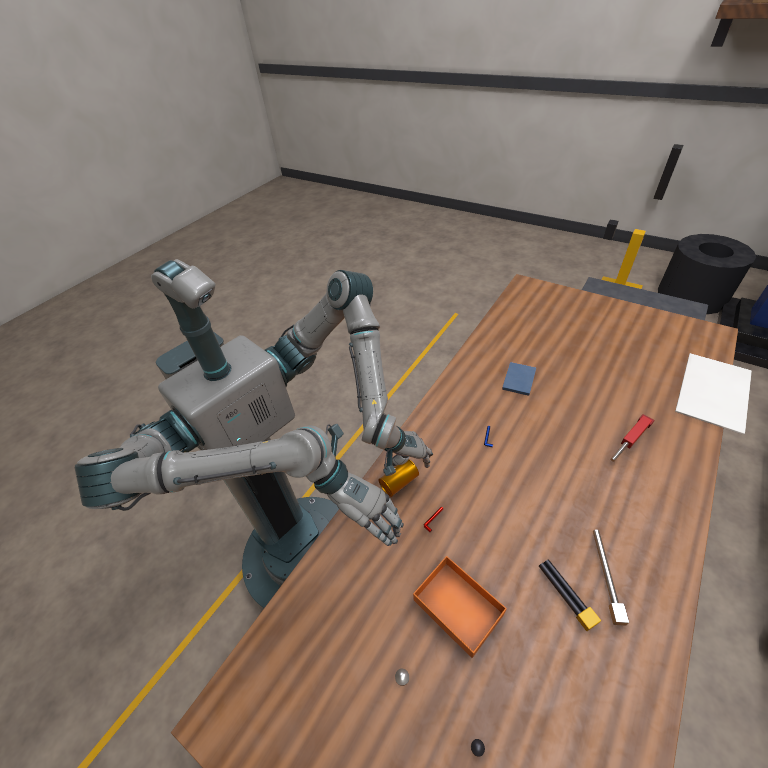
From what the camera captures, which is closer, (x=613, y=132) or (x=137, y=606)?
(x=137, y=606)

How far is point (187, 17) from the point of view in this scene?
3814 millimetres

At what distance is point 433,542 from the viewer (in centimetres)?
110.3

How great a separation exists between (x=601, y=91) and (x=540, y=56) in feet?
1.706

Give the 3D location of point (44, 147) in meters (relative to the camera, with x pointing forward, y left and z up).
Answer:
(3.294, 2.601, 1.812)

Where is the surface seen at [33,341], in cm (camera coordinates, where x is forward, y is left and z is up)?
(327.3, 266.8, 32.4)

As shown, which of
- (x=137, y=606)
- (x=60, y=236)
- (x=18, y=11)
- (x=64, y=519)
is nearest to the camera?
(x=137, y=606)

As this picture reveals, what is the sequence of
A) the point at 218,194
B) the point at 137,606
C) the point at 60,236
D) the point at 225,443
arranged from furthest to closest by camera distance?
the point at 218,194, the point at 60,236, the point at 137,606, the point at 225,443

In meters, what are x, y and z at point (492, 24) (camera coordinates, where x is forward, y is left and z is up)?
(3.190, -0.805, 2.668)

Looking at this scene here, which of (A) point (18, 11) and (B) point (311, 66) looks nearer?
(A) point (18, 11)

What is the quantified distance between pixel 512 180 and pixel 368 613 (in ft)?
12.675

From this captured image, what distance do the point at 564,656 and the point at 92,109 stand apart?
4.666 meters

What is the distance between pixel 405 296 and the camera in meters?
3.331

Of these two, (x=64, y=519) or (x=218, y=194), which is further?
(x=218, y=194)

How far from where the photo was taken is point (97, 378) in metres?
2.925

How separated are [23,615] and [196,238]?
135.79 inches

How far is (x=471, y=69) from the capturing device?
3.452 meters

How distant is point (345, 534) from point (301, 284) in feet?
9.097

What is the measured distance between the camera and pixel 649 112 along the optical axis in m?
3.022

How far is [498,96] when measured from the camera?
3.470 meters

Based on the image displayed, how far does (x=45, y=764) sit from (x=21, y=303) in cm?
334.0

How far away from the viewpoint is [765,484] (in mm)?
2049

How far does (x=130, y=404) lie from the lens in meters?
2.729
